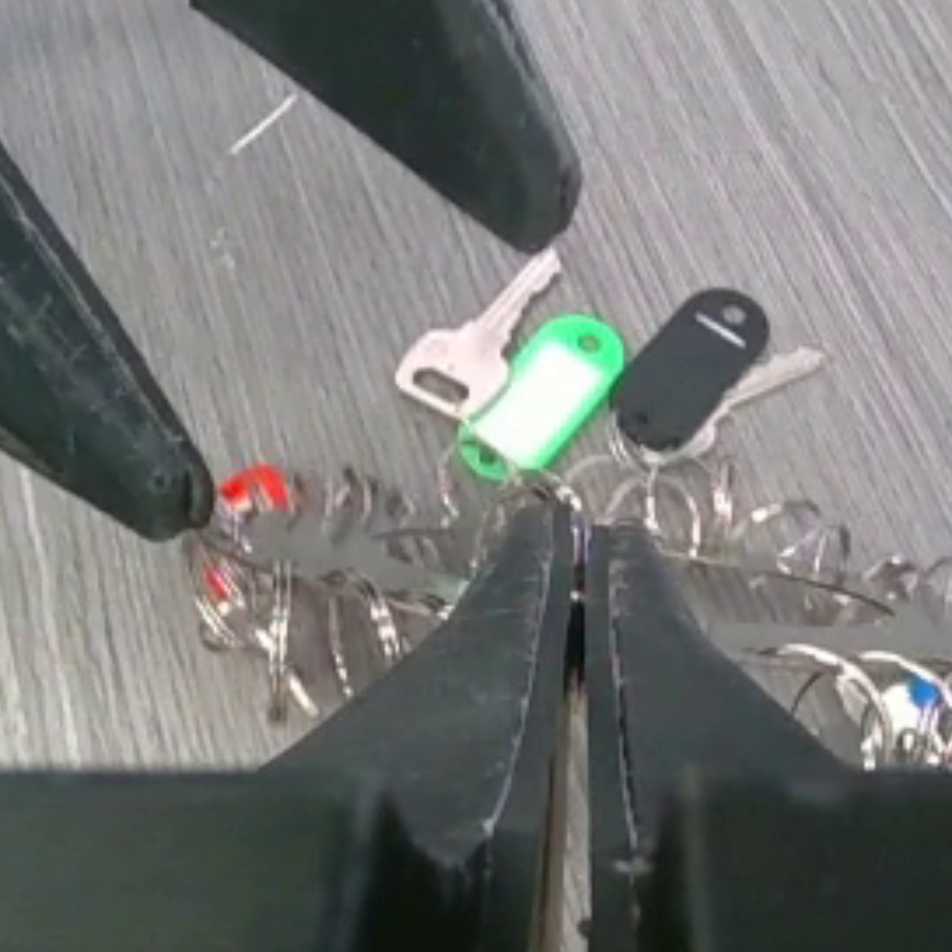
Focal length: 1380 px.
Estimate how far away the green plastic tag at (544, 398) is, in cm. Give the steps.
Actual size ~ 4.7 cm
Edges: (484, 479), (601, 322)
Size in the image = sqrt((601 - 484)**2 + (479 - 322)**2) = 196 px
Depth = focal length * actual size / size in the image = 1380 * 4.7 / 196 = 33.1 cm
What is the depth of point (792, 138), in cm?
35.7
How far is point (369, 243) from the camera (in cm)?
33.2
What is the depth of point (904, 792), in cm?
3.4
